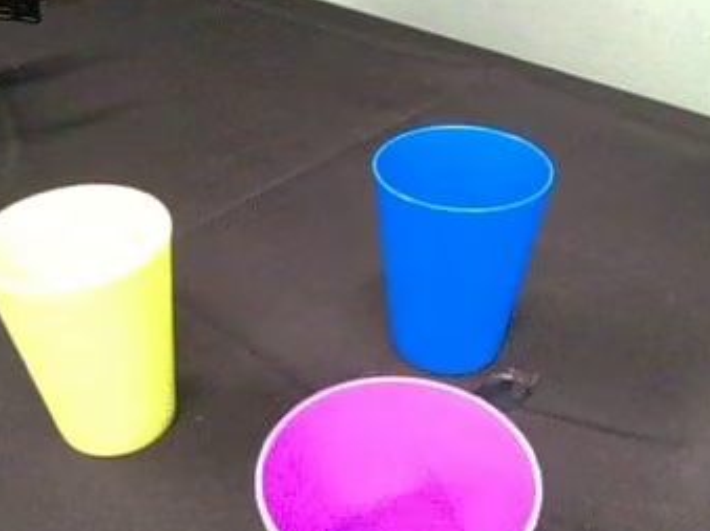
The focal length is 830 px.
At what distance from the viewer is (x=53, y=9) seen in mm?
708

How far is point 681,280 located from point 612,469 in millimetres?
127

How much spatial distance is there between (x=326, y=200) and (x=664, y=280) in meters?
0.172

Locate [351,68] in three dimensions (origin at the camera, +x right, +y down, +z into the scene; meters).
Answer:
(-0.003, -0.136, 0.592)

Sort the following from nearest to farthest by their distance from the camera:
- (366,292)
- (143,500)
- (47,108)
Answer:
(143,500)
(366,292)
(47,108)

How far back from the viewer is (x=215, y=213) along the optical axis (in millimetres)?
435

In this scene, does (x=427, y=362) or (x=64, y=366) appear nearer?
(x=64, y=366)

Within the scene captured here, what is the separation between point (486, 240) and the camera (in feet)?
0.939

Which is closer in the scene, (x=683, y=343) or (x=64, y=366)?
(x=64, y=366)

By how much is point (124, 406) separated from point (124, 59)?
40.0cm

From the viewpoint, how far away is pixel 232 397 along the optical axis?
0.319 metres

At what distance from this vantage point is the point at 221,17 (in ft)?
2.238

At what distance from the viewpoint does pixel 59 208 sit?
0.283 metres

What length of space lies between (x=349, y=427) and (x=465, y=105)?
1.194 ft

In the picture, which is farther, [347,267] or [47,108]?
[47,108]

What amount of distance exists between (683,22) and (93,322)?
0.700 m

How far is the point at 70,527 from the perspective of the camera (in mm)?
266

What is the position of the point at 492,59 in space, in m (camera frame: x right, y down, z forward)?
(0.095, -0.143, 0.600)

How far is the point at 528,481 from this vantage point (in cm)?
18.5

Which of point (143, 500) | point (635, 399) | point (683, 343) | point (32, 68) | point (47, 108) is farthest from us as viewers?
point (32, 68)

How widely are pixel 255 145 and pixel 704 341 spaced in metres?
0.272

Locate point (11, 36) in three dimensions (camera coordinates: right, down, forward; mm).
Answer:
(-273, -181, 656)

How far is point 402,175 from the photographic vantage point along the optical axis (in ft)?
1.073
